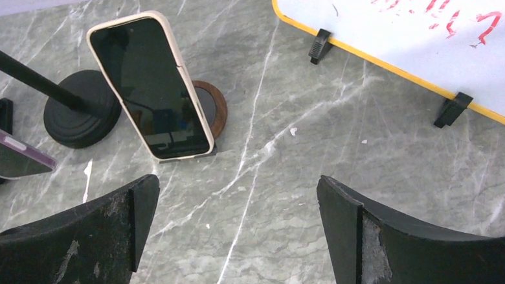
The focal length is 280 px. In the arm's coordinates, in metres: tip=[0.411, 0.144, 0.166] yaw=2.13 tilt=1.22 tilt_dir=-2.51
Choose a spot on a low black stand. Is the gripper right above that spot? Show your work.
Low black stand: at (455, 105)
Where the gripper would land: (272, 216)
Error right in the picture ≈ 0.180 m
Error up in the picture ≈ 0.095 m
Picture right, in the arm's axes = (cos(yaw), sin(yaw)) = (cos(2.13), sin(2.13)) = (-0.531, 0.848)
Picture up, in the arm's axes = (-sin(yaw), cos(yaw)) = (-0.848, -0.531)
Move = error right × picture right + error up × picture up = 0.180 × (-0.531, 0.848) + 0.095 × (-0.848, -0.531) = (-0.176, 0.102) m
New position = tip + move = (0.411, 0.144) + (-0.176, 0.102) = (0.235, 0.246) m
Length of the move = √((-0.176)² + 0.102²) = 0.203 m
Lined up (within 0.02 m)? 0.203 ≥ 0.02, so no
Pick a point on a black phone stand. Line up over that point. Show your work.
Black phone stand: at (81, 114)
Where the gripper would land: (272, 216)
Error right in the picture ≈ -0.244 m
Error up in the picture ≈ 0.132 m
Picture right, in the arm's axes = (cos(yaw), sin(yaw)) = (cos(2.13), sin(2.13)) = (-0.531, 0.848)
Picture up, in the arm's axes = (-sin(yaw), cos(yaw)) = (-0.848, -0.531)
Move = error right × picture right + error up × picture up = -0.244 × (-0.531, 0.848) + 0.132 × (-0.848, -0.531) = (0.018, -0.277) m
New position = tip + move = (0.411, 0.144) + (0.018, -0.277) = (0.429, -0.133) m
Length of the move = √(0.018² + (-0.277)²) = 0.278 m
Lined up before moving (within 0.02 m)? 0.278 ≥ 0.02, so no
